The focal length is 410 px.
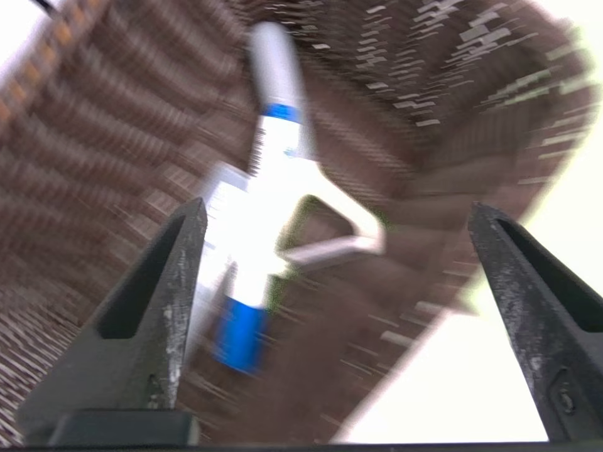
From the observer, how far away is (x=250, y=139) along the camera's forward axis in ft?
0.85

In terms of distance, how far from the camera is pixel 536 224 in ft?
0.78

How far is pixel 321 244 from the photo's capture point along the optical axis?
0.805 feet

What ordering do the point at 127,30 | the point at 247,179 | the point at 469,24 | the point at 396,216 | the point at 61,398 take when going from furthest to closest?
the point at 247,179 → the point at 396,216 → the point at 127,30 → the point at 469,24 → the point at 61,398

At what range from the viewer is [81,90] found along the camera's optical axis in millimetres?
191

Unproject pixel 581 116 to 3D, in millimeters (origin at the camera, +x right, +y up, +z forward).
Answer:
(103, 40, 146)

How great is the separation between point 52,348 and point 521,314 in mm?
256

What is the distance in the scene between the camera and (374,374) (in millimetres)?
145

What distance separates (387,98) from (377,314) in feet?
0.44

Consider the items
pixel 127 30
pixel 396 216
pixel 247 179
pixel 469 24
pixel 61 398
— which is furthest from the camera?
pixel 247 179

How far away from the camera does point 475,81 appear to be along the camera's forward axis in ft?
0.60

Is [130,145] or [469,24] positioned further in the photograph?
[130,145]

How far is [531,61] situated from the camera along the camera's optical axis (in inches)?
5.97

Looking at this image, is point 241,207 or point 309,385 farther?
point 241,207

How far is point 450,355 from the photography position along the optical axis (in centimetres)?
24.0

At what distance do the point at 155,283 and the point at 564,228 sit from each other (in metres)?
0.24

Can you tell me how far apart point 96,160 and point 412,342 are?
0.618ft

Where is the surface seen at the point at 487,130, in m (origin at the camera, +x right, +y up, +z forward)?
(0.084, 0.043, 0.182)

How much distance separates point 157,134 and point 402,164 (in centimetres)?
14.9

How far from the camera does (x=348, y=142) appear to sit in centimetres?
25.0

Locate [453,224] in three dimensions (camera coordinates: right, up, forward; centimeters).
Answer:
(6.0, 0.1, 15.9)

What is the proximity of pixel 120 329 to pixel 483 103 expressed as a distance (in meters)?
0.18

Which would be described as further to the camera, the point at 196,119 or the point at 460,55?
the point at 196,119
